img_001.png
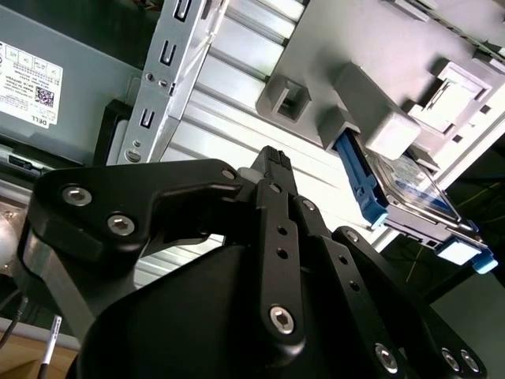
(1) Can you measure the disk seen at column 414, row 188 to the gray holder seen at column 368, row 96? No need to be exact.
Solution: 9 centimeters
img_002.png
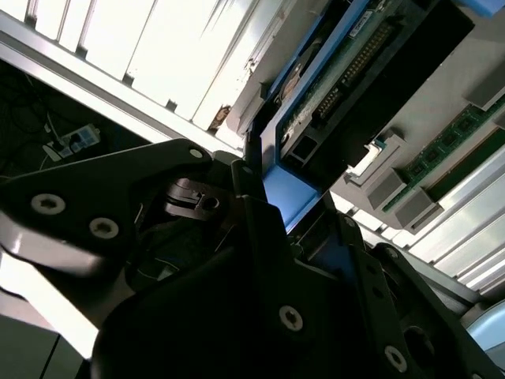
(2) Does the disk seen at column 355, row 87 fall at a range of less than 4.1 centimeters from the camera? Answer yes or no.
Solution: No
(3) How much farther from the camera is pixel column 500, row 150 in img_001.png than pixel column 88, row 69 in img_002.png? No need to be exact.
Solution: 83 centimeters
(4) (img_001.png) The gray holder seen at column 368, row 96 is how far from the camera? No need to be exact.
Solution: 24 centimeters
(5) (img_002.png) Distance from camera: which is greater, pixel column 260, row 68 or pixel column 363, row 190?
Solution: Pixel column 363, row 190
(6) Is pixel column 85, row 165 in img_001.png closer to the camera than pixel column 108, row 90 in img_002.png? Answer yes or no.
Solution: Yes
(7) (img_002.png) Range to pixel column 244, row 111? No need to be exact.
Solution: 25 centimeters
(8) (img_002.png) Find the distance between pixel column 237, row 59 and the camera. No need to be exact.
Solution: 24 centimeters
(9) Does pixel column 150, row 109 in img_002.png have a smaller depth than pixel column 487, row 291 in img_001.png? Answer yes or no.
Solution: Yes
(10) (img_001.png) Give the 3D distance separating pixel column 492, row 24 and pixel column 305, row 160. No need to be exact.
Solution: 22 centimeters
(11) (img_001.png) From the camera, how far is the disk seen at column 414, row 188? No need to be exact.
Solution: 26 centimeters
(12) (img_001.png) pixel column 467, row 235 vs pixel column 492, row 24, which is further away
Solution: Pixel column 492, row 24
